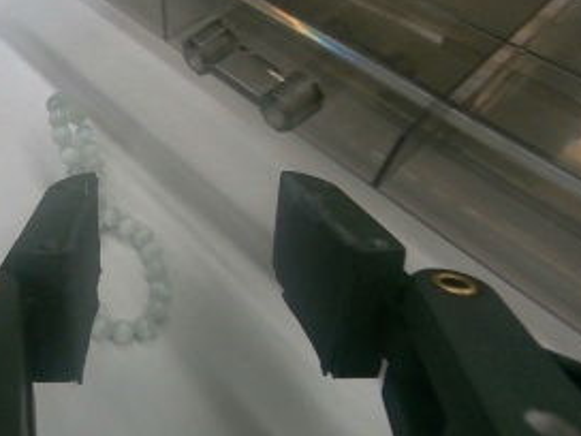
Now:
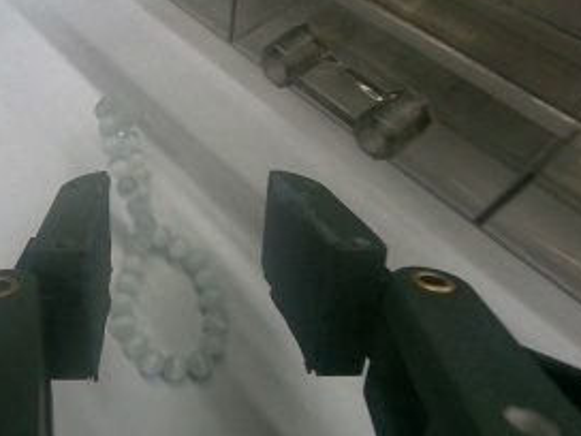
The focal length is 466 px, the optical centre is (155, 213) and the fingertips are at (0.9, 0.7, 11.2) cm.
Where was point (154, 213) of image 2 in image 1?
[106, 197]
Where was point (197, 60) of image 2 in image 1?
[149, 61]
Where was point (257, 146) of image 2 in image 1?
[204, 135]
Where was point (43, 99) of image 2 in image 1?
[7, 100]
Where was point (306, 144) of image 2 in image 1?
[245, 129]
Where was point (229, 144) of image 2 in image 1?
[177, 134]
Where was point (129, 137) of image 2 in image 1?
[82, 130]
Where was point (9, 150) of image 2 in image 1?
out of view
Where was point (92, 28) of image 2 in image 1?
[53, 35]
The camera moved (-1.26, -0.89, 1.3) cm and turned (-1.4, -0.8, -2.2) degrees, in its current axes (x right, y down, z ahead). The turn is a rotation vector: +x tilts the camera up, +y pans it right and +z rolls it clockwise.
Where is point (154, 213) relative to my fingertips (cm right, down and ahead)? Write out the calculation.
Same point in image 1: (106, 197)
Lens distortion: small
With the camera's turn undone = (106, 197) rotated by (1.4, 0.8, 2.2) degrees = (113, 184)
Disparity in x = 113 − 154 = -41 px
Pixels from centre = 113 − 155 = -42 px
Depth = (focal length × move right − pixels from centre × move ahead) ÷ disparity = (466 × (-1.26) − (-42) × 1.3) ÷ (-41) = (-587.16 − (-54.6)) ÷ (-41) = -532.56 ÷ (-41) = 13.0 cm
Right of the camera = (x − centre x) × depth ÷ focal length = (154 − 155) × 13.0 ÷ 466 = 0.0 cm
Down from the camera = (y − centre y) × depth ÷ focal length = (213 − 213) × 13.0 ÷ 466 = 0.0 cm
Offset = (right, down, depth) − fingertips = (0.0, 0.0, 13.0) − (0.9, 0.7, 11.2) = (-0.9, -0.7, 1.8) cm
Between the fingers? no
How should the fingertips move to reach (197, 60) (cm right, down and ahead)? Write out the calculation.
Same point in image 1: (149, 61)
Lens distortion: small
With the camera's turn undone = (149, 61) rotated by (1.4, 0.8, 2.2) degrees = (162, 48)
Disparity in x = 162 − 197 = -35 px
Pixels from centre = 162 − 155 = 7 px
Depth = (focal length × move right − pixels from centre × move ahead) ÷ disparity = (466 × (-1.26) − 7 × 1.3) ÷ (-35) = (-587.16 − 9.1) ÷ (-35) = -596.26 ÷ (-35) = 17.0 cm
Right of the camera = (x − centre x) × depth ÷ focal length = (197 − 155) × 17.0 ÷ 466 = 1.5 cm
Down from the camera = (y − centre y) × depth ÷ focal length = (60 − 213) × 17.0 ÷ 466 = -5.6 cm
Offset = (right, down, depth) − fingertips = (1.5, -5.6, 17.0) − (0.9, 0.7, 11.2) = (0.6, -6.3, 5.8) cm
Between the fingers? no
